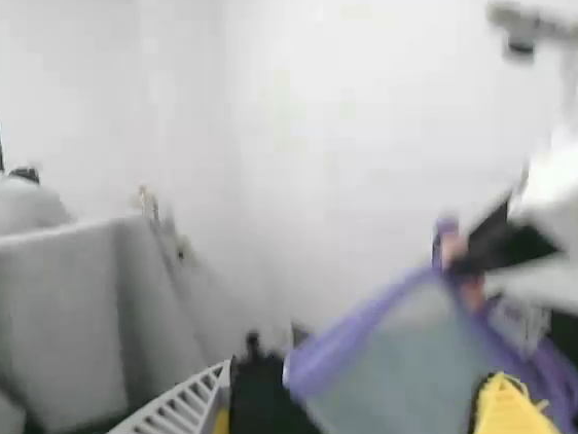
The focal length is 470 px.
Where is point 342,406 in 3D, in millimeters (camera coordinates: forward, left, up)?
(287, -32, -115)

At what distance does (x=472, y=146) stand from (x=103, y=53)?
4.818 ft

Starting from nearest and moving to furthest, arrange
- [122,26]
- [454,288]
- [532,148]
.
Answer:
[454,288] < [532,148] < [122,26]

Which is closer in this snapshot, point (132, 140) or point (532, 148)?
point (532, 148)

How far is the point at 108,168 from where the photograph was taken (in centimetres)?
187.8

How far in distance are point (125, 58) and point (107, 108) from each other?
213 millimetres

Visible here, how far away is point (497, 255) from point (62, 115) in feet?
6.153

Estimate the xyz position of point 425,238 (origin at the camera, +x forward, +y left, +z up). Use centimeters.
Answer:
(114.2, -32.5, -5.0)

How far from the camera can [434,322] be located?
0.292 metres

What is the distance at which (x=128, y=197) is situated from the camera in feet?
6.316

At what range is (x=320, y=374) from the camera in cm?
28.3

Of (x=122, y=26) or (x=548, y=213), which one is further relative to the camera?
(x=122, y=26)

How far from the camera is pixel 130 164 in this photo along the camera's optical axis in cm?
190.6

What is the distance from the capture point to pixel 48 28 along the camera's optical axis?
1.722m

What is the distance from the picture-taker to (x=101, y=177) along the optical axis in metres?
1.874

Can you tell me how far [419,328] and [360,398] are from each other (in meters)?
0.055

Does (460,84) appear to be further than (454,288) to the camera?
Yes

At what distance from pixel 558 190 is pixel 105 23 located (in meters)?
1.931

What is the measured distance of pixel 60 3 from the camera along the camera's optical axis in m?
1.721

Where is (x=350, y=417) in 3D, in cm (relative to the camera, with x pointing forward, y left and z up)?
(28.8, -3.7, -12.1)

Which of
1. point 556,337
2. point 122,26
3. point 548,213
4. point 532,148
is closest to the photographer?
point 548,213

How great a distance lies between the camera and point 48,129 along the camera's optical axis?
177.9cm

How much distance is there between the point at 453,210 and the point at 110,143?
1.386 m
